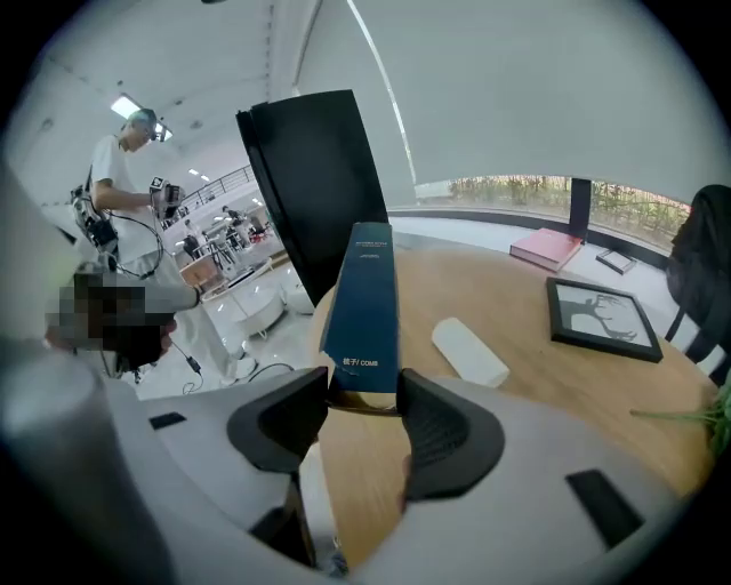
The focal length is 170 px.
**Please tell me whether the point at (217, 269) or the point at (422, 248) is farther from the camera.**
The point at (217, 269).

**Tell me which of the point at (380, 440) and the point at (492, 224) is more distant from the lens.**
The point at (492, 224).

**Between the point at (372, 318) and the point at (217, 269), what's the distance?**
3941 mm.

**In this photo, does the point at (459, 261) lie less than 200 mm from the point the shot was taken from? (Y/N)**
N.

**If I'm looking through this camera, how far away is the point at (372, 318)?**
105 mm.

